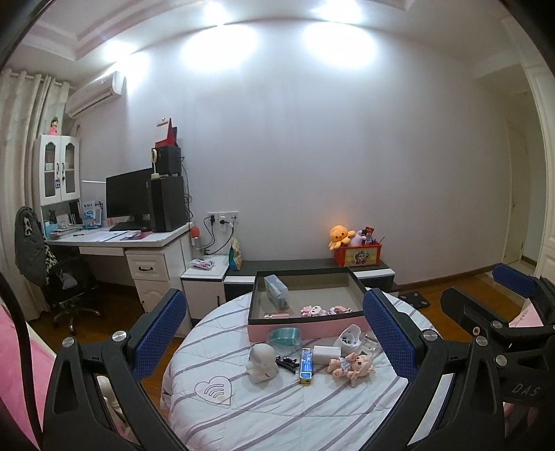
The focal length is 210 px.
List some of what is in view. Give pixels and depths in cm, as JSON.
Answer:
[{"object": "white block", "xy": [327, 354], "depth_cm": 30.4}, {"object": "teal heart-shaped dish", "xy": [284, 340], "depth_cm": 34.3}, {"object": "white rounded figurine", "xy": [262, 363], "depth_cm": 27.6}, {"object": "black hair clip", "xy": [286, 363], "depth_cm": 31.3}, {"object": "white desk", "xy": [114, 239], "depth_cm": 111.4}]

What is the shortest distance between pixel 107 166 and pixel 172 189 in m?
0.966

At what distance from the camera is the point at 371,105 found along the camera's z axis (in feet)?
4.435

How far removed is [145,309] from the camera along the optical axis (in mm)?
1171

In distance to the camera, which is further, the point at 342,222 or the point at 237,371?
the point at 342,222

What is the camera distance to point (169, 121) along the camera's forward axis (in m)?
1.193

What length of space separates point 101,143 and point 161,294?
1599 millimetres

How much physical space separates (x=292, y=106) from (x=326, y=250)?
111.6 centimetres

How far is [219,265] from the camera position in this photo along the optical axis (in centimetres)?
142.8

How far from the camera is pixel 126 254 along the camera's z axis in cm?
107.2

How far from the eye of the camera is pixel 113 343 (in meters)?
0.055

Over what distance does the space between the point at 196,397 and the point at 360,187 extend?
158.1cm

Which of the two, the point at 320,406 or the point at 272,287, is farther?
the point at 272,287

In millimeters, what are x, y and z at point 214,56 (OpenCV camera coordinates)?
(-477, -1423, 1287)

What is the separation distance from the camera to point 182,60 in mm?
1288

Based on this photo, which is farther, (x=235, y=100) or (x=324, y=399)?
(x=235, y=100)

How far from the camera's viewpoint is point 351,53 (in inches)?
49.34

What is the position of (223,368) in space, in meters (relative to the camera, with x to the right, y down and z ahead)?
(-0.085, 0.243, 0.306)
